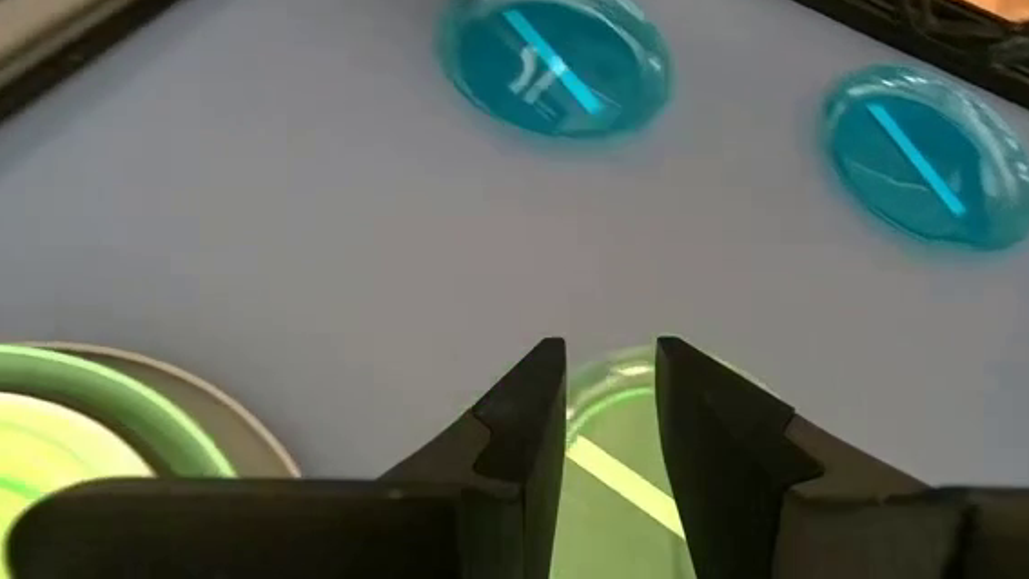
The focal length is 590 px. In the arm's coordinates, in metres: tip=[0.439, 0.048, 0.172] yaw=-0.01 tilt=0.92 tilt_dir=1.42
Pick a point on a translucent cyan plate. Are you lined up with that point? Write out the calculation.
Translucent cyan plate: at (554, 53)
Spot straight below the gripper: (501, 511)
Offset right in the picture ≈ 0.020 m
Offset up in the picture ≈ 0.287 m
Picture right, in the arm's axes = (cos(yaw), sin(yaw)) = (cos(-0.01), sin(-0.01)) = (1.000, -0.010)
Picture up, in the arm's axes = (-sin(yaw), cos(yaw)) = (0.010, 1.000)
Move = offset right × picture right + offset up × picture up = 0.020 × (1.000, -0.010) + 0.287 × (0.010, 1.000) = (0.023, 0.287) m
New position = tip + move = (0.439, 0.048) + (0.023, 0.287) = (0.462, 0.335) m
Length of the move = √(0.023² + 0.287²) = 0.288 m
Lined up (within 0.02 m)? 0.288 ≥ 0.02, so no
